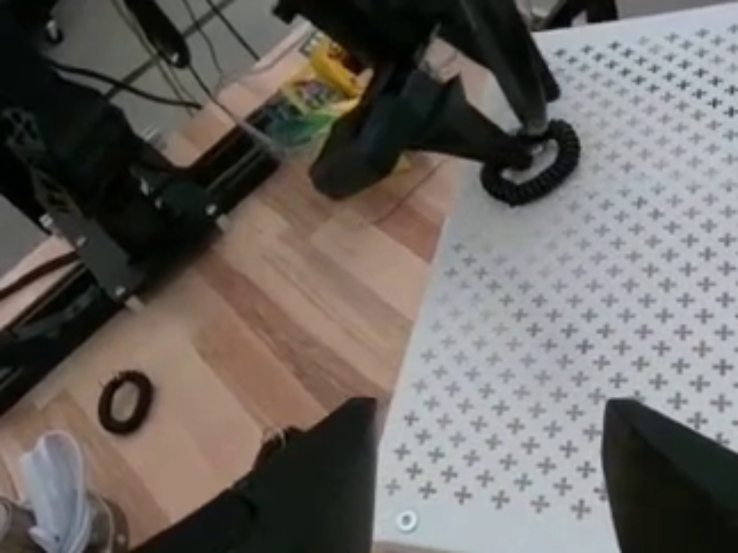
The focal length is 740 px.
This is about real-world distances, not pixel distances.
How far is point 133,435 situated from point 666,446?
22.35 inches

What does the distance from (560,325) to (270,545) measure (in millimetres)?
282

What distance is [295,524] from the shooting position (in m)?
0.067

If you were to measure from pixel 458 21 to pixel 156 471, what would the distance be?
0.393m

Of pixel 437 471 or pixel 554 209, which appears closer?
pixel 437 471

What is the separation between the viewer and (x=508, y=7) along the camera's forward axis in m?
0.359

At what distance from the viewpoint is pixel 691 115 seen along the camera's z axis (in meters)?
0.370

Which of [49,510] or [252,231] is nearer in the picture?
[49,510]

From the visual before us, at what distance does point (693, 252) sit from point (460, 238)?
0.383 feet

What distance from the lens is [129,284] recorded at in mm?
685

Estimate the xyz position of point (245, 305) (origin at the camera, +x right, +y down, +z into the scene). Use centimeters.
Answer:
(-10.2, 2.5, 63.5)

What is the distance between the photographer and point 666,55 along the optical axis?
40.3 cm

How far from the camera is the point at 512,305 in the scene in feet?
1.139

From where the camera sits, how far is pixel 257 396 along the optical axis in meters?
0.567

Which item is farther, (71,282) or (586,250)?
(71,282)

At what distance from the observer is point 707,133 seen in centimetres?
35.9

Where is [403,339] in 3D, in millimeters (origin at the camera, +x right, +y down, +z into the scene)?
(26, 46, 542)

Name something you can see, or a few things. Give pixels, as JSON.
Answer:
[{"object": "ring", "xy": [522, 165]}]
